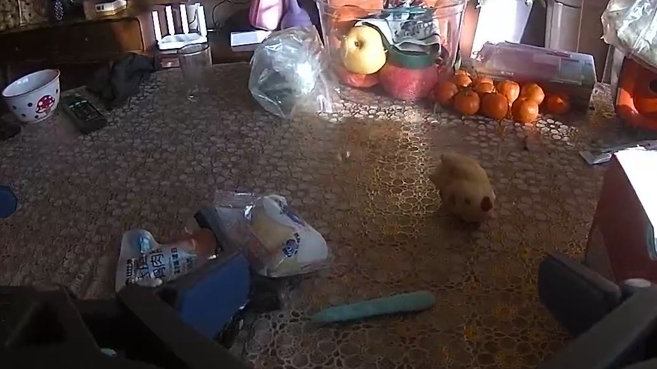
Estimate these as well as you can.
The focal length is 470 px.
Input: Which has the larger distance to the camera, the teal pen or the plush toy? Use a full sentence.
Output: Of the teal pen and the plush toy, the one with the larger depth is the plush toy.
Input: Tell me the distance from the camera to the remote. Use a full sentence.
Output: Looking through the camera, the remote is about 24.6 inches away.
Input: Can you see whether the spotted bowl or the packets is farther from the camera? Use a full sentence.
Output: Checking the spotted bowl against the packets, the farther from the camera turns out to be the spotted bowl.
Input: How wide is the crumpled bag from the gripper's point of view? Use a full sentence.
Output: The estimated width of the crumpled bag is 4.2 inches.
Input: How far is the crumpled bag from where the picture was taken? Use a full sentence.
Output: From where the picture was taken, the crumpled bag is about 24.6 inches away.
